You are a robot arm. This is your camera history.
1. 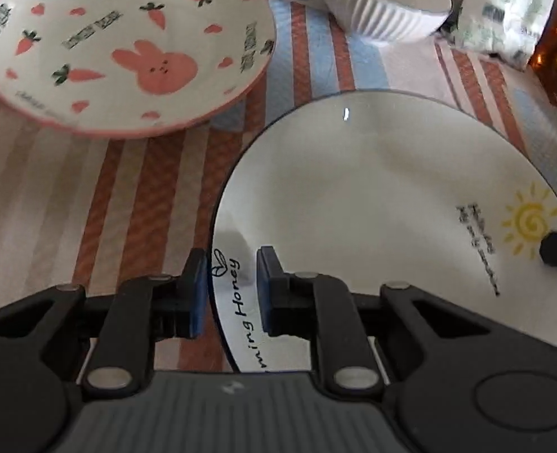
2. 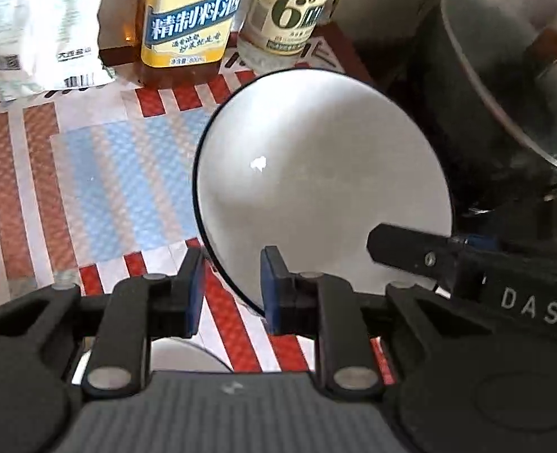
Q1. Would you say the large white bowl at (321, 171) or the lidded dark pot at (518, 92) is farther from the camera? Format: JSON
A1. {"result": "lidded dark pot"}

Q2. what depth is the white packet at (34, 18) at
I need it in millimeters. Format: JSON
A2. {"result_mm": 242}

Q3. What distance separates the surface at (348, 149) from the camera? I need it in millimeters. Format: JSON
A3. {"result_mm": 195}

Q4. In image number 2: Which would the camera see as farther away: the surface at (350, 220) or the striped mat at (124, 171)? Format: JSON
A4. {"result": "striped mat at (124, 171)"}

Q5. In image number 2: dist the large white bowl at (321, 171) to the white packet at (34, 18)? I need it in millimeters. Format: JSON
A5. {"result_mm": 237}

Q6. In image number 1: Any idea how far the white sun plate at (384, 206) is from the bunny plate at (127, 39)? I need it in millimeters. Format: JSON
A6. {"result_mm": 200}

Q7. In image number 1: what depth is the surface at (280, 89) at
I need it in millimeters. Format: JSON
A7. {"result_mm": 274}

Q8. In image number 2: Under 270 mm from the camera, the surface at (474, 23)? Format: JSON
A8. {"result": false}

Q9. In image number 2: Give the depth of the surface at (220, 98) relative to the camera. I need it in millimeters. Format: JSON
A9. {"result_mm": 365}

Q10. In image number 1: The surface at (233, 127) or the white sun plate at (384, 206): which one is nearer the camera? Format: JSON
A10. {"result": "white sun plate at (384, 206)"}

